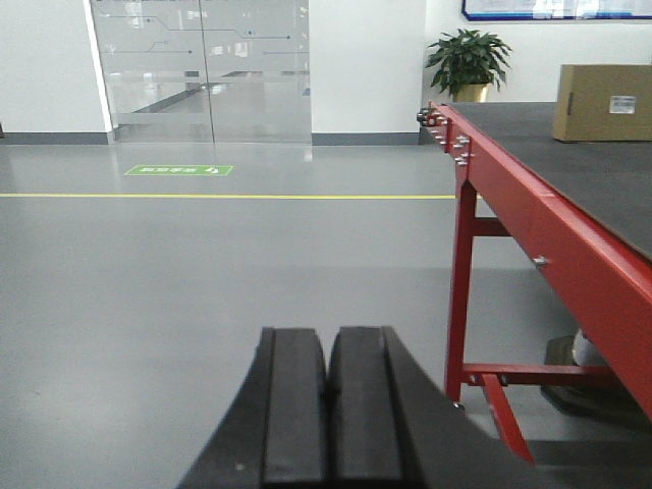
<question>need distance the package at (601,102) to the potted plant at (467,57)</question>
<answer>3.13 metres</answer>
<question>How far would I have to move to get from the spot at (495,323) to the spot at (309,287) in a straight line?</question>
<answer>0.71 metres</answer>
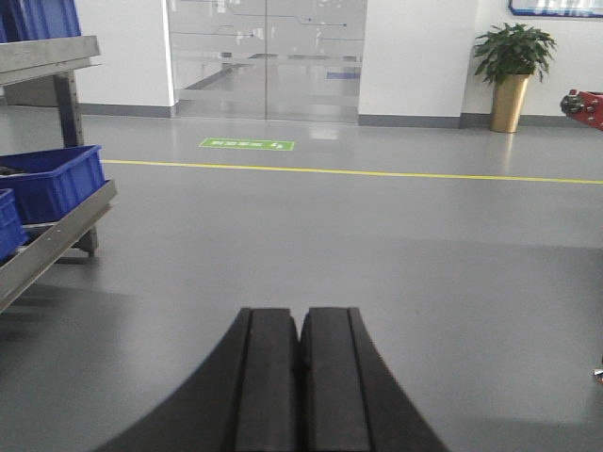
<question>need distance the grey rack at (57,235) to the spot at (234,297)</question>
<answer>0.63 metres</answer>
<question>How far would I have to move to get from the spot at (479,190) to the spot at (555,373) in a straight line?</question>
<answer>1.57 metres</answer>
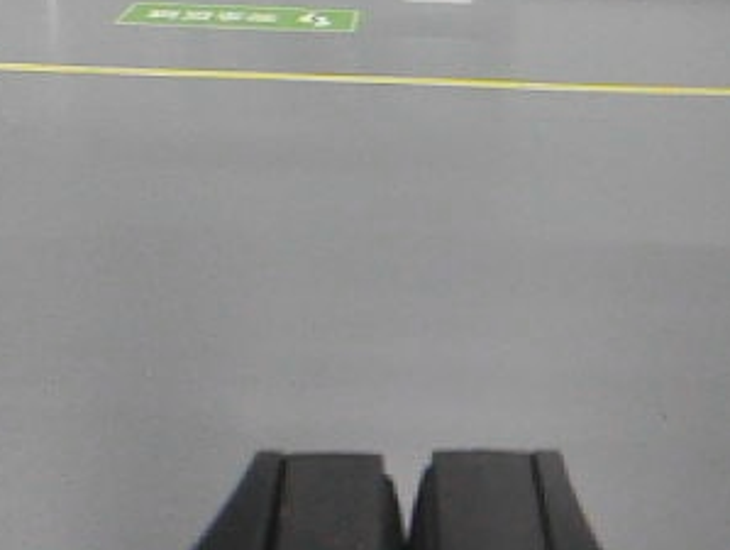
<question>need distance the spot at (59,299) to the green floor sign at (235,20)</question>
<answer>1.83 metres</answer>
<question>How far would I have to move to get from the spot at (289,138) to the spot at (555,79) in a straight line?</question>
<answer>0.83 metres</answer>
